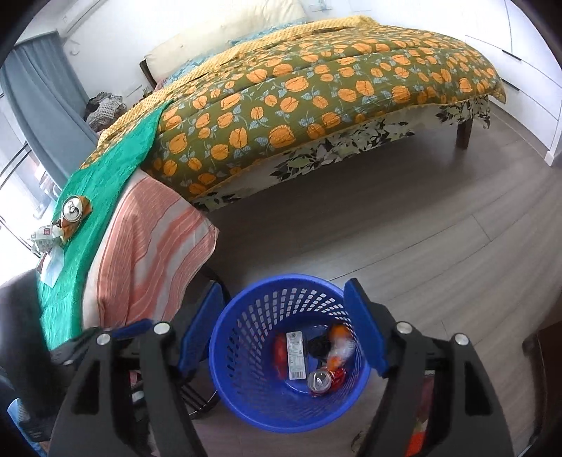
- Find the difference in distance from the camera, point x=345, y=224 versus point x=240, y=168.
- 0.208 meters
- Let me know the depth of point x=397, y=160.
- 0.736 meters
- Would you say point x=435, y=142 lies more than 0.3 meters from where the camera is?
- yes
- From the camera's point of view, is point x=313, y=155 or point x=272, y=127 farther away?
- point x=313, y=155
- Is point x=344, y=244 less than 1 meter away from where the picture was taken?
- yes
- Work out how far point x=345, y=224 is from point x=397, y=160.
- 0.371 meters
